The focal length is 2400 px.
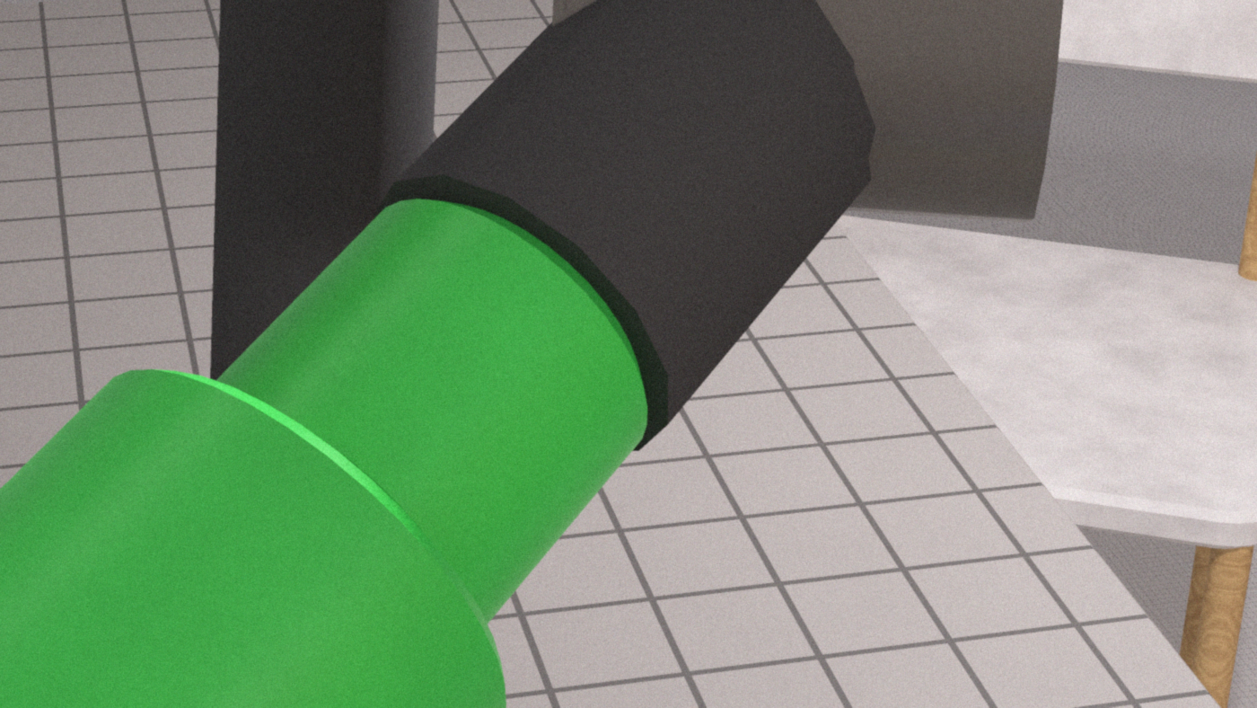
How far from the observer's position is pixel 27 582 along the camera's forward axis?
24.7cm

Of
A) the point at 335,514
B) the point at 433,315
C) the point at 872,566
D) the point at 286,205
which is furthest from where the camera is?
the point at 872,566

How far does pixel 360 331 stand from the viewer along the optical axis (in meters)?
0.276

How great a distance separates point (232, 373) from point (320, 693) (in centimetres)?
4.7

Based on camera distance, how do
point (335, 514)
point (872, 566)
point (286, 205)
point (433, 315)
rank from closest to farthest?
point (335, 514) → point (433, 315) → point (286, 205) → point (872, 566)

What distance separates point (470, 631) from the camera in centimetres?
26.2

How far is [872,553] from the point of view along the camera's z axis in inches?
32.83

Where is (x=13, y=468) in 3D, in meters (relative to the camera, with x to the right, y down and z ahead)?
(-0.224, 0.042, 0.872)

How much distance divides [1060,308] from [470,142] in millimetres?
1629

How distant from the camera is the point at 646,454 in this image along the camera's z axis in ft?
2.927

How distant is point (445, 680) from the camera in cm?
26.0

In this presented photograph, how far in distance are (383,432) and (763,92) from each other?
70 mm

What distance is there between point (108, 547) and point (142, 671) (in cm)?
1.5

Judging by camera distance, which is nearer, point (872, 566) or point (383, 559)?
point (383, 559)

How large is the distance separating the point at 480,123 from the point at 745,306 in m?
0.041

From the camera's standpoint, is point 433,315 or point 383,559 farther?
point 433,315

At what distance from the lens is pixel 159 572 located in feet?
0.809

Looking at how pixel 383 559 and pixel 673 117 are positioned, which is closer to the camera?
pixel 383 559

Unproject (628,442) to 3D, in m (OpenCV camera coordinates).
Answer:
(0.000, 0.011, 0.294)

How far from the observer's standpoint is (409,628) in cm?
25.6

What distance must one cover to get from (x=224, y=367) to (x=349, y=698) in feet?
0.881

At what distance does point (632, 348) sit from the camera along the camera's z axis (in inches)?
11.53

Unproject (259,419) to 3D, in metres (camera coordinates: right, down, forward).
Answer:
(-0.040, 0.007, 0.258)
